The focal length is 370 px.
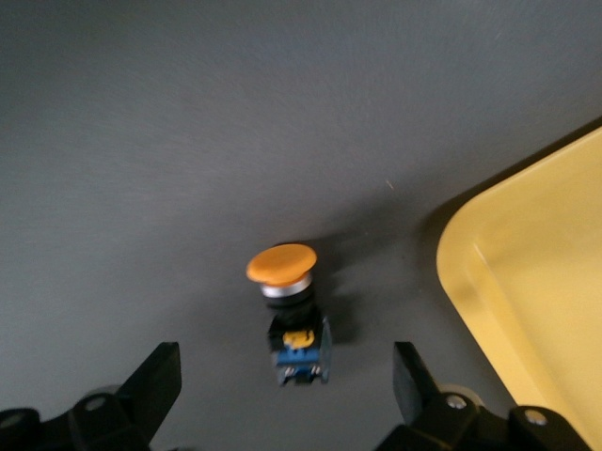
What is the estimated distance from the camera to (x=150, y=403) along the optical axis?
12.4 cm

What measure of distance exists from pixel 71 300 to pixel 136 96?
0.15 m

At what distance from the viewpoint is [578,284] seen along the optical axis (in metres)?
0.20

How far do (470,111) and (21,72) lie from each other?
0.793 ft

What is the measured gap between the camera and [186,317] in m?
0.24

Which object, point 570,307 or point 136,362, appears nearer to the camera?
point 570,307

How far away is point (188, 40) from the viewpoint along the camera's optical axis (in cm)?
18.4

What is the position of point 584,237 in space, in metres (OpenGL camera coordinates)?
(0.148, -0.005, -0.190)

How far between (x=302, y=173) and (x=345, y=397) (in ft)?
0.52

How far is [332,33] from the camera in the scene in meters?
0.17

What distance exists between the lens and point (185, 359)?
258mm

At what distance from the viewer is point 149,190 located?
8.49 inches

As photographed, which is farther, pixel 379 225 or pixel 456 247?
pixel 379 225

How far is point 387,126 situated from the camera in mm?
186

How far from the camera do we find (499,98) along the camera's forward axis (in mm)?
174

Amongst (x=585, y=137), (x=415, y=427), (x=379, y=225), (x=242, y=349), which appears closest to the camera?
(x=415, y=427)

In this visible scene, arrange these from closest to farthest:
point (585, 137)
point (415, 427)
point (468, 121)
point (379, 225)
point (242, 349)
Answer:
point (415, 427)
point (585, 137)
point (468, 121)
point (379, 225)
point (242, 349)

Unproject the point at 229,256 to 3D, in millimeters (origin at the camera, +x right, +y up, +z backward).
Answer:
(-46, -18, -225)

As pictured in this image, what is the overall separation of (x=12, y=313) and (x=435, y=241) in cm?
29.8

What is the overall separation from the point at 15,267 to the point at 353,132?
0.803 ft

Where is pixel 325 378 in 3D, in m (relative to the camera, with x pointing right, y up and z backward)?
(0.013, -0.089, -0.213)

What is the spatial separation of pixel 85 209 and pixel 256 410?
18.2 centimetres

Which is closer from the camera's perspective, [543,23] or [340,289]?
[543,23]
